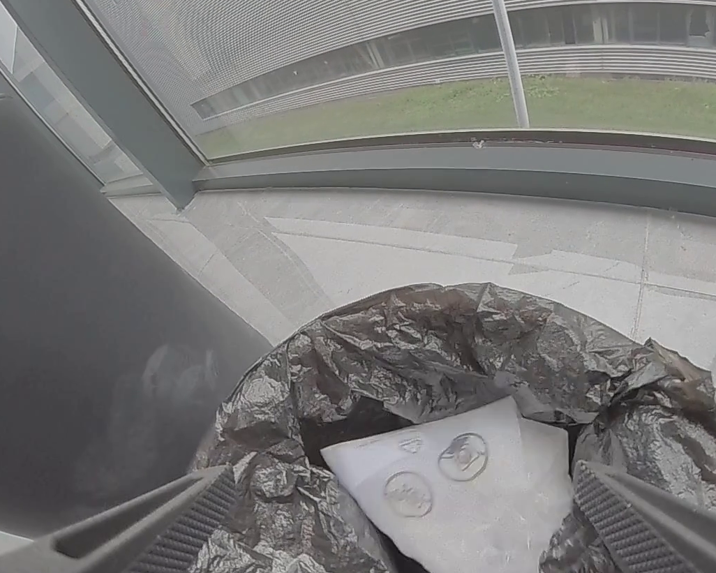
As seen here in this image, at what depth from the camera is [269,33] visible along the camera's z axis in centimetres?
57.4

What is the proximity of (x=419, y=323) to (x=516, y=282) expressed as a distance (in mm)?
298

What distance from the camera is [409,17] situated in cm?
44.1

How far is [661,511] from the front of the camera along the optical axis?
5.2cm

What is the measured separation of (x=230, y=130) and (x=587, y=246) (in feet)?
2.746

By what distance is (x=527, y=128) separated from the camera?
18.80 inches

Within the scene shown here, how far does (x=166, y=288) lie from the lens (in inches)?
12.04

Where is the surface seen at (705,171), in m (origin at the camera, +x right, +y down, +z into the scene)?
(0.412, -0.142, 0.311)

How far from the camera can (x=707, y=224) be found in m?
0.319

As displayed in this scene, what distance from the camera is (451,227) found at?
504mm

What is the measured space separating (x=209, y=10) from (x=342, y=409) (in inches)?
30.35

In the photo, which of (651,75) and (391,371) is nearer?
(391,371)

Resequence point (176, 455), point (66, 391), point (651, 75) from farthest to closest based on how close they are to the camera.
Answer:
point (651, 75) > point (176, 455) > point (66, 391)

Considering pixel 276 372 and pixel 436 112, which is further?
pixel 436 112

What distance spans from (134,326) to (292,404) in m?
0.166

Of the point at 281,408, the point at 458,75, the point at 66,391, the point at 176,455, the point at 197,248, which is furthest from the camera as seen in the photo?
the point at 197,248

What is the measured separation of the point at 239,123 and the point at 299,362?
2.693 feet

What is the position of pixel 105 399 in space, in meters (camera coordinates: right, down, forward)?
(-0.173, 0.075, 0.217)

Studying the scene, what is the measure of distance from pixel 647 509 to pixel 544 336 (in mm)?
72

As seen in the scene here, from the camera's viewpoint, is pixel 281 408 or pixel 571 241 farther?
pixel 571 241

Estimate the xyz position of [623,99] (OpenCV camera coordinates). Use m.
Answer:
(0.336, -0.244, 0.365)

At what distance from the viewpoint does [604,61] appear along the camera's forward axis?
1.130ft

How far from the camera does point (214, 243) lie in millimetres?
808
